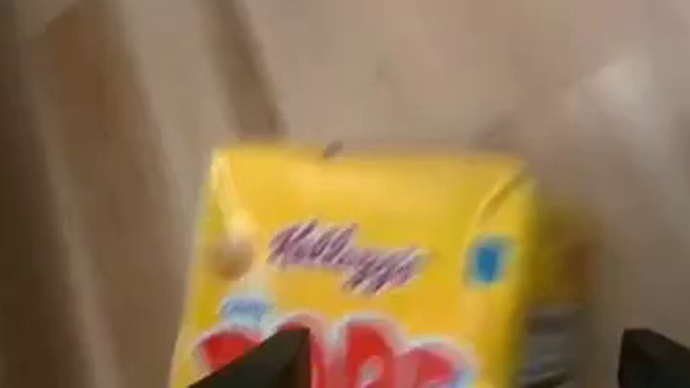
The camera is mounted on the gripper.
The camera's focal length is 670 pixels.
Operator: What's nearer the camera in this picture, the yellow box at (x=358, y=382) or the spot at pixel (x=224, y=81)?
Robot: yellow box at (x=358, y=382)
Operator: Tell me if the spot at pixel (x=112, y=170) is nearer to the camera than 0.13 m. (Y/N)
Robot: N
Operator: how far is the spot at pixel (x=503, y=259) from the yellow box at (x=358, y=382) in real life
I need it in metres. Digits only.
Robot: 0.036
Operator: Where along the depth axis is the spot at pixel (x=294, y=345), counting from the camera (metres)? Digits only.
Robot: 0.097
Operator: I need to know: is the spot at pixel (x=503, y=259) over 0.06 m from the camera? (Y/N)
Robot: Y
